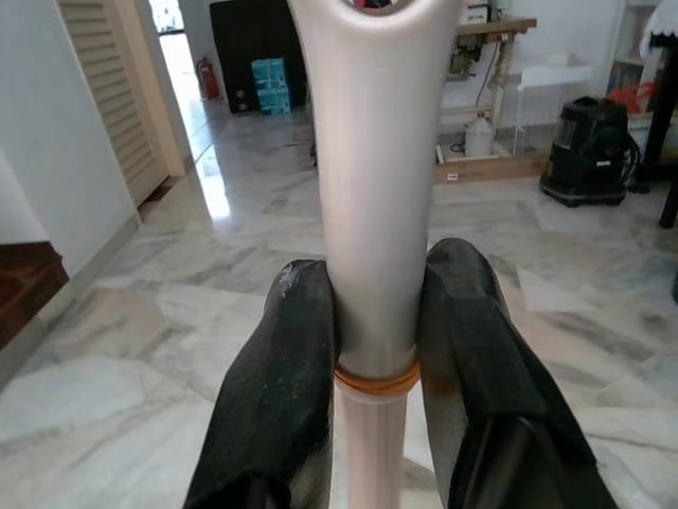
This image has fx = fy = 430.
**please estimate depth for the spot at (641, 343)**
1052 mm

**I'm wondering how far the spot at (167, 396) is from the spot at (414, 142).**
1135 mm

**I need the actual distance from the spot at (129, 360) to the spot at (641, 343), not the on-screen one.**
1319 mm

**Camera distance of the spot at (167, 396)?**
1051 mm

